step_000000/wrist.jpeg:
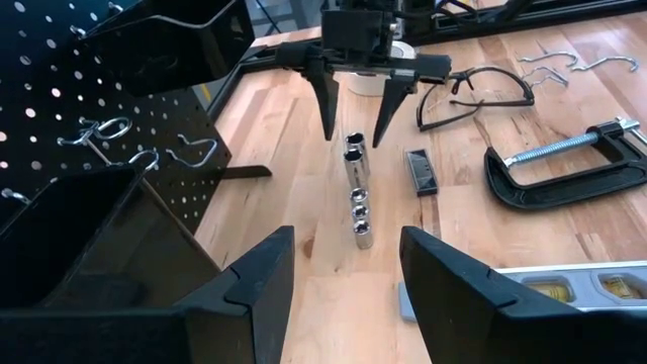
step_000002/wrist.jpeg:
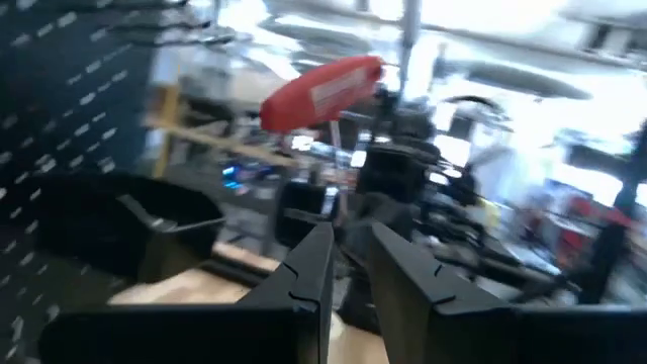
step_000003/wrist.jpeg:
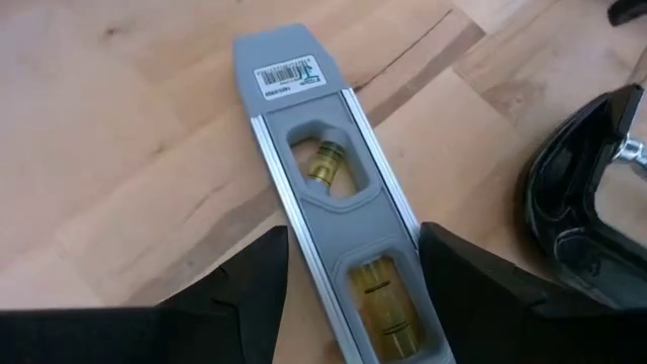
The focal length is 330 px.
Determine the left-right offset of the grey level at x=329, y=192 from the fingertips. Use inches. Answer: left by 0.4 in
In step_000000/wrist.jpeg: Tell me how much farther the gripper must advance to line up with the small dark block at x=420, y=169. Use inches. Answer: 10.5 in
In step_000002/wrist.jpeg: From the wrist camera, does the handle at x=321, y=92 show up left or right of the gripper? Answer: left
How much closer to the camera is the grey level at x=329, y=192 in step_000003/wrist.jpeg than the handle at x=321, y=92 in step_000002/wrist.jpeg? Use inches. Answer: 2.5 in
